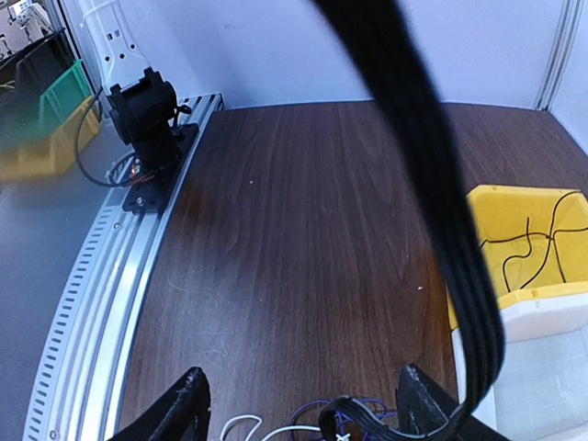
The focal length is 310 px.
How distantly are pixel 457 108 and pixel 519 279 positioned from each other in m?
0.35

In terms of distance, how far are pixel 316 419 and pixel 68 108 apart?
2.065 ft

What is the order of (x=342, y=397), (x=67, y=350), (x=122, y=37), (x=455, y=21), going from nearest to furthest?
(x=342, y=397), (x=67, y=350), (x=122, y=37), (x=455, y=21)

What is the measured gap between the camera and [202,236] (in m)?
0.35

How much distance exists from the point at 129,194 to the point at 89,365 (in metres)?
0.24

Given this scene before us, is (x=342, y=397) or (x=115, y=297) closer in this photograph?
(x=342, y=397)

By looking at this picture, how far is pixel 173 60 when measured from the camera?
20.78 inches

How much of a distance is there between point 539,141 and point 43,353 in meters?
0.80

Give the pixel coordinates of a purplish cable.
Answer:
(366,412)

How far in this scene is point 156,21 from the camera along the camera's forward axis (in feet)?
1.52

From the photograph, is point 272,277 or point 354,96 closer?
point 272,277

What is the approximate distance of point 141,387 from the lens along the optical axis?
0.786ft

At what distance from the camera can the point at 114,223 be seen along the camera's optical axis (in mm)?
376

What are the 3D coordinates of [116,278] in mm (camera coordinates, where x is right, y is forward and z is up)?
(-215, 320, -71)

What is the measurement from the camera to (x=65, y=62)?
0.43 m

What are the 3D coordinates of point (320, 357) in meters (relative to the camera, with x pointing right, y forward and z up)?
(0.019, 0.253, -0.121)

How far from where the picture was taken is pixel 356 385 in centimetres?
23.4

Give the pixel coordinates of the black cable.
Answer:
(428, 184)

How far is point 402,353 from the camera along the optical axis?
248mm
